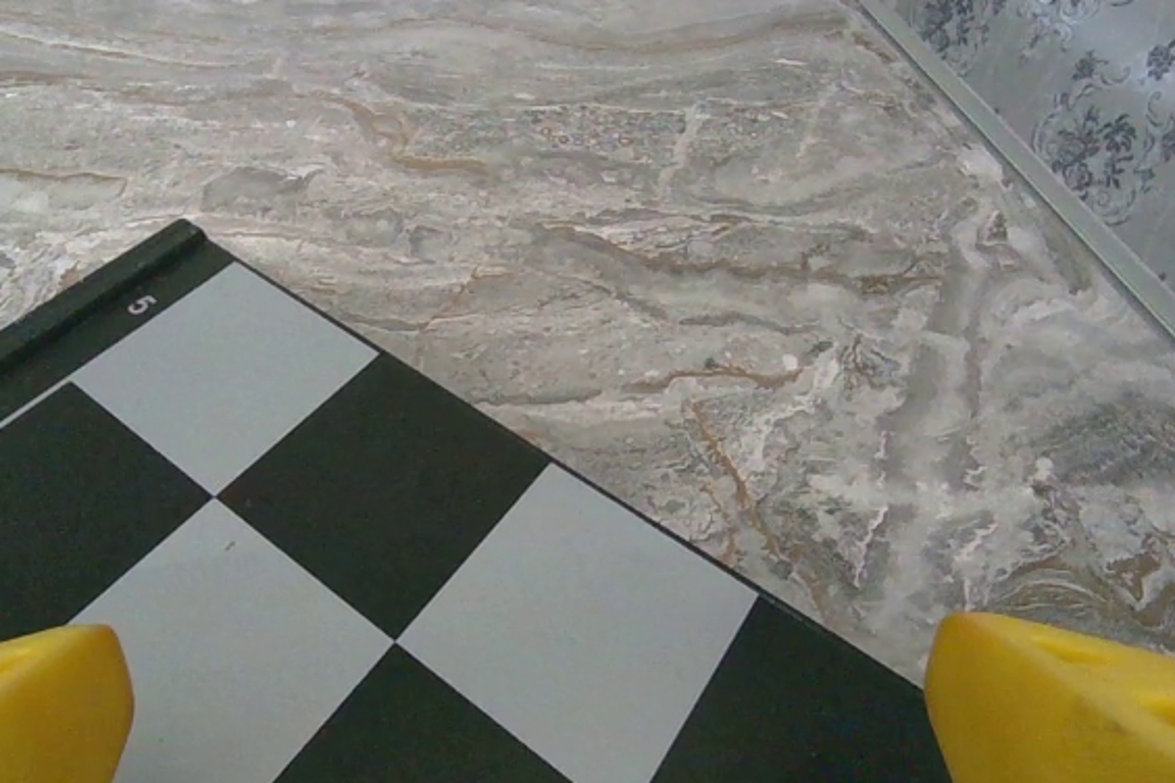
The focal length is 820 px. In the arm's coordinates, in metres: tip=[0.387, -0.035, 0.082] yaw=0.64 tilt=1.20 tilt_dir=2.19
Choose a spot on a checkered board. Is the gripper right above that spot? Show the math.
Checkered board: at (405, 638)
Spot straight below the gripper: (523, 734)
Offset right in the image ≈ -0.016 m
Offset up in the image ≈ 0.013 m
Image right, in the arm's axes = (cos(yaw), sin(yaw)) = (cos(0.64), sin(0.64)) = (0.802, 0.597)
Image up, in the arm's axes = (-sin(yaw), cos(yaw)) = (-0.597, 0.802)
Move = offset right * image right + offset up * image up = -0.016 * (0.802, 0.597) + 0.013 * (-0.597, 0.802) = (-0.021, 0.001) m
Goal = tip + move = (0.387, -0.035) + (-0.021, 0.001) = (0.366, -0.034) m
Length of the move = sqrt((-0.021)^2 + 0.001^2) = 0.021 m
Lined up (within 0.02 m)? 0.021 >= 0.02, so no
